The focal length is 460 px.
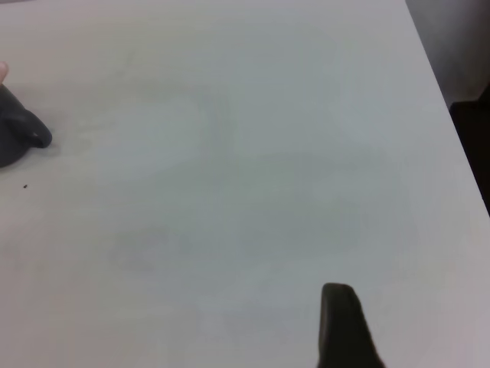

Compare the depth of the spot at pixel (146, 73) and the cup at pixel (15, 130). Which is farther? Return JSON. {"value": "spot at pixel (146, 73)"}
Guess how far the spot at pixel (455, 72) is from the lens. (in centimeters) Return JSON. {"value_cm": 126.3}
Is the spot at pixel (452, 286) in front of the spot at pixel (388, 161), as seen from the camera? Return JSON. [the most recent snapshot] {"value": true}
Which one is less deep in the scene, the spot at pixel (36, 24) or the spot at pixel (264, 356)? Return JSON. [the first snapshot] {"value": "spot at pixel (264, 356)"}
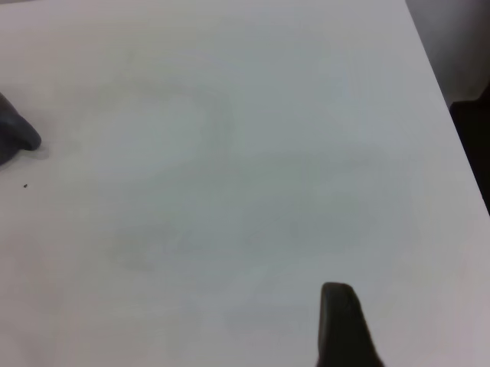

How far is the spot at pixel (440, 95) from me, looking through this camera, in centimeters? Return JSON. {"value_cm": 60.4}
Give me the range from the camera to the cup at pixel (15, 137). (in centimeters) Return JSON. {"value_cm": 56.3}
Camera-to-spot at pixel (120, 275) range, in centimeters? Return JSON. {"value_cm": 49.7}
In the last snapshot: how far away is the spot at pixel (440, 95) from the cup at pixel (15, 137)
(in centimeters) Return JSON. {"value_cm": 53.1}
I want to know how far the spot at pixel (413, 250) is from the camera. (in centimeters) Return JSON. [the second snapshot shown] {"value_cm": 49.9}
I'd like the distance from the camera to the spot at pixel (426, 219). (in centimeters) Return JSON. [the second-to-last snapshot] {"value_cm": 51.7}
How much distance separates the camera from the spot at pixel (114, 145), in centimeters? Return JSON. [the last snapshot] {"value_cm": 58.4}
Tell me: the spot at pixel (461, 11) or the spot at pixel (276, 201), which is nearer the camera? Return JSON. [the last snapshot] {"value": "spot at pixel (276, 201)"}
